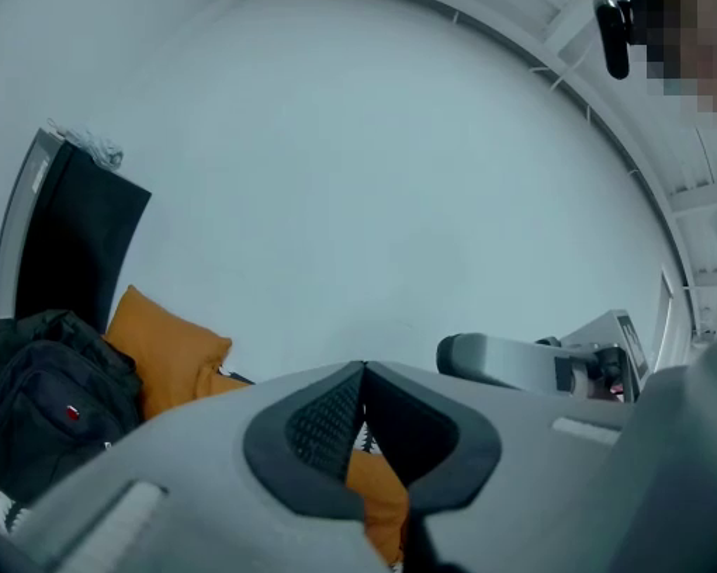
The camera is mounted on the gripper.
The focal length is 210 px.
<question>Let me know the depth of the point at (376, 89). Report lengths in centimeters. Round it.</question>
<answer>73</answer>
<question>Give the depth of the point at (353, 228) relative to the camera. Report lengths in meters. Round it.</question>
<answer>0.73</answer>
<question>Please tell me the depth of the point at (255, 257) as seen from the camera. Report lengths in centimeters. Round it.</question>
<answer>70</answer>
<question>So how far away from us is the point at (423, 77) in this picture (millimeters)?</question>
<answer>745</answer>
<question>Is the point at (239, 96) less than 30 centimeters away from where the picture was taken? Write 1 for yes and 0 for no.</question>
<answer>0</answer>
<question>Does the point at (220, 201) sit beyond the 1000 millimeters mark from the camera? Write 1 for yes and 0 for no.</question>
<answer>0</answer>
